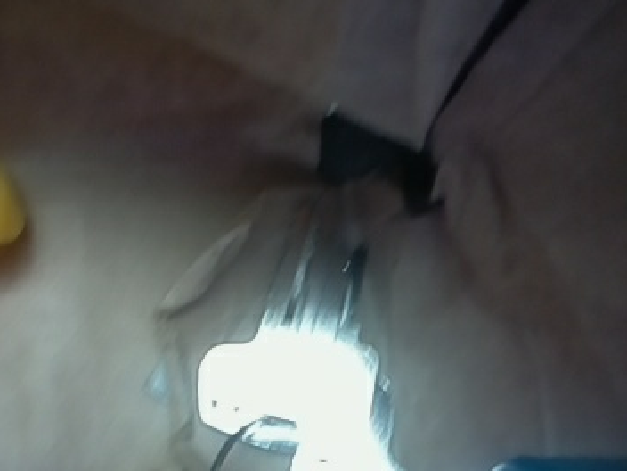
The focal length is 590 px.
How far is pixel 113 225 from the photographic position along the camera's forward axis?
0.14m

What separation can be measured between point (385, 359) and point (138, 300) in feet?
0.20

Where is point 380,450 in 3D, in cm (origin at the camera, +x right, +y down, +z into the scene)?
(1.6, 4.9, 13.4)

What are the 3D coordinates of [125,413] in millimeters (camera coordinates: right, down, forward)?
(-41, 39, 123)

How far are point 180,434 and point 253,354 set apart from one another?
0.080ft

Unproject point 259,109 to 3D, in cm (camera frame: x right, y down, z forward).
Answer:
(-1.3, -3.1, 14.8)

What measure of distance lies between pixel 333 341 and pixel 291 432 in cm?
2.3

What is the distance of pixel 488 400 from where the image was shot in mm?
131

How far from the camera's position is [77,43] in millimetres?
124

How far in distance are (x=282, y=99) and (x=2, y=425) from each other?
0.10 metres

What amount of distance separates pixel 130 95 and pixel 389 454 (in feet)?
0.34

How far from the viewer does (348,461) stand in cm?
13.2

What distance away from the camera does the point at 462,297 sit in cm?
13.5

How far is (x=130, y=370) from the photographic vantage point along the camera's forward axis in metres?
0.13

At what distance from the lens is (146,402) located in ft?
0.41

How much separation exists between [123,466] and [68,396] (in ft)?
0.06

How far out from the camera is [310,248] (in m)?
0.14

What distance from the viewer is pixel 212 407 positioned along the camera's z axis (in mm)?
128
